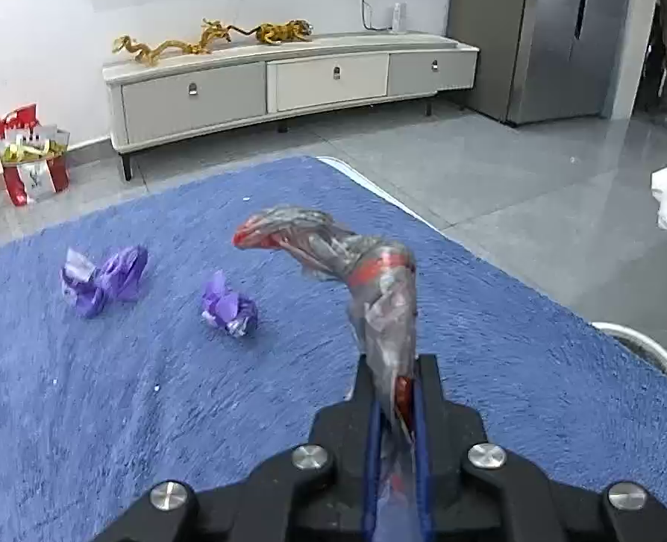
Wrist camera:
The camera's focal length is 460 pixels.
Which sits closer to the camera, the surface at (x=137, y=172) or the surface at (x=656, y=257), in this frame?

Of the two, the surface at (x=137, y=172) and the surface at (x=656, y=257), the one nearest the camera is the surface at (x=656, y=257).

Does the surface at (x=167, y=135) or the surface at (x=512, y=113) sit farther from the camera?

Of the surface at (x=167, y=135) and the surface at (x=512, y=113), the more remote from the camera is the surface at (x=512, y=113).

the depth at the surface at (x=463, y=305)?

In camera coordinates, the surface at (x=463, y=305) has a depth of 0.40 m.

Estimate, in the real 3D scene, the distance from the surface at (x=463, y=305) to the surface at (x=512, y=113).

Going straight from the surface at (x=463, y=305) to the surface at (x=512, y=113) covers 2.10 m.

Is the gap between the camera and the surface at (x=612, y=11) smaller than 4.3 m? (yes/no)

Yes

How far away does the surface at (x=495, y=273) sit from the point where this was shot?

From the lens, the surface at (x=495, y=273) is about 0.43 m away.

